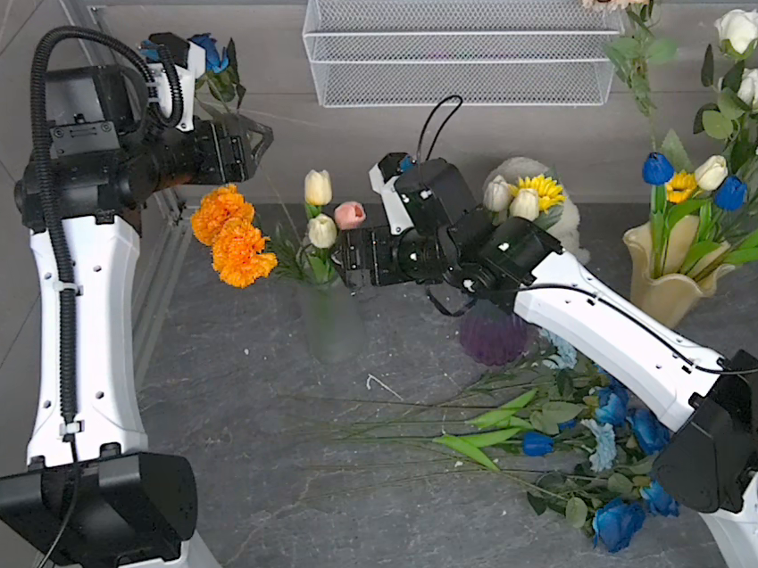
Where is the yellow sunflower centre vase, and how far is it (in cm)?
(550, 192), 85.7 cm
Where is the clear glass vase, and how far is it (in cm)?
(337, 324), 104.4 cm
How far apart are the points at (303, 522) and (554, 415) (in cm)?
37.0
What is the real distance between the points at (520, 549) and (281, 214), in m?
0.535
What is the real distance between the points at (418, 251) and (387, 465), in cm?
37.4
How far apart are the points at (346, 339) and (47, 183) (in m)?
0.570
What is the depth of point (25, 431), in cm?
43.7
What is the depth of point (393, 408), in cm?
96.4
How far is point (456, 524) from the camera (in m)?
0.861
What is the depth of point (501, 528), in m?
0.852
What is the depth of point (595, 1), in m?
0.864
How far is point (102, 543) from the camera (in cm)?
47.3
